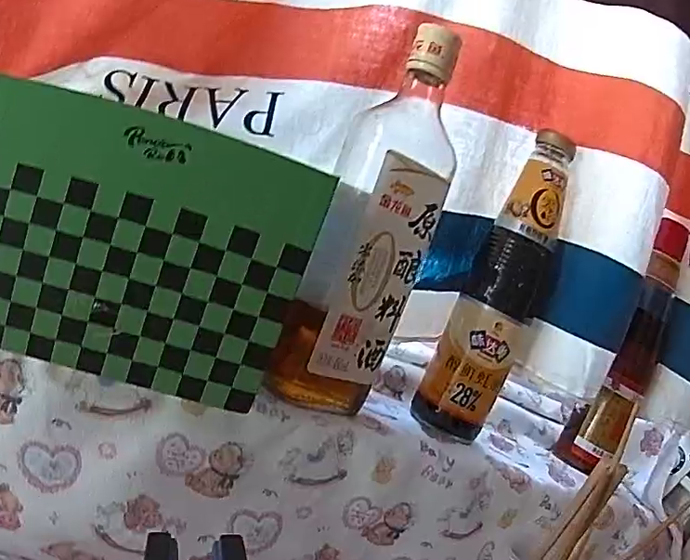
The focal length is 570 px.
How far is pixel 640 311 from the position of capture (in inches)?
19.35

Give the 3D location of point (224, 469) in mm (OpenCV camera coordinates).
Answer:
(-68, 109, 310)

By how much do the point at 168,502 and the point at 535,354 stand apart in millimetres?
290

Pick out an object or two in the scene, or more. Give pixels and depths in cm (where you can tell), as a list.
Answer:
- cooking wine bottle (367, 285): 33.9 cm
- green checkered box (125, 266): 25.3 cm
- dark sauce bottle (497, 304): 40.8 cm
- red-capped bottle (627, 359)

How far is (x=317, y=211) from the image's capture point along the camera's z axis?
280 millimetres

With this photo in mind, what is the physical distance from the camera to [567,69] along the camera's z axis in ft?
1.395

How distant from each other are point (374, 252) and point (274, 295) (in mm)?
79

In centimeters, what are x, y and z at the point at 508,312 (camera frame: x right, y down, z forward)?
(12.0, 1.9, 40.7)

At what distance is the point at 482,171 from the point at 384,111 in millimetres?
115

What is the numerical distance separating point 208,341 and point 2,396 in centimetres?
11.7

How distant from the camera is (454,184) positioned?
0.413 meters

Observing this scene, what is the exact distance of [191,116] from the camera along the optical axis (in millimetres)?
365

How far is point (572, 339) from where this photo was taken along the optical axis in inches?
16.09

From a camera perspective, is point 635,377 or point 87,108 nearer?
point 87,108

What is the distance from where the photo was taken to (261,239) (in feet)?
0.896

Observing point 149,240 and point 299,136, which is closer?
point 149,240

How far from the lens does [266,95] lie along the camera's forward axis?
1.226 ft

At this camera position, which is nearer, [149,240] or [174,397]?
[149,240]
